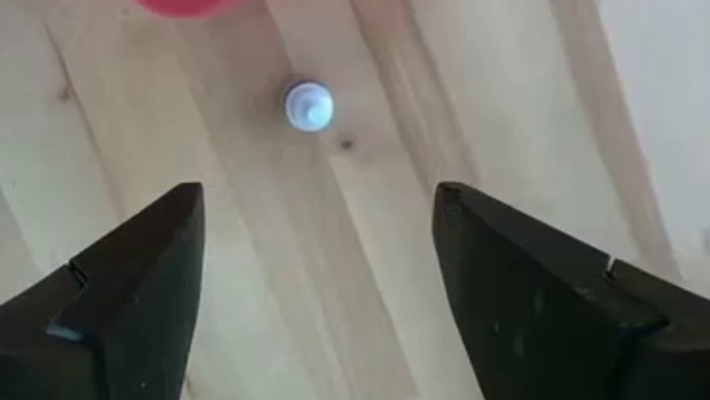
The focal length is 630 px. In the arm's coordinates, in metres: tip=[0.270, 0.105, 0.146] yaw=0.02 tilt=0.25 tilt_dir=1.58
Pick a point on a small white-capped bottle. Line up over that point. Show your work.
Small white-capped bottle: at (312, 108)
Where the gripper would land: (303, 127)
Gap right in the image ≈ 0.003 m
Gap up in the image ≈ 0.007 m
Image right, in the arm's axes = (cos(yaw), sin(yaw)) = (cos(0.02), sin(0.02)) = (1.000, 0.020)
Image up, in the arm's axes = (-sin(yaw), cos(yaw)) = (-0.020, 1.000)
Move = gap right * image right + gap up * image up = 0.003 * (1.000, 0.020) + 0.007 * (-0.020, 1.000) = (0.003, 0.007) m
New position = tip + move = (0.270, 0.105) + (0.003, 0.007) = (0.273, 0.112) m
Length of the move = sqrt(0.003^2 + 0.007^2) = 0.008 m
Lined up before the move (within 0.02 m)? 0.008 < 0.02, so yes
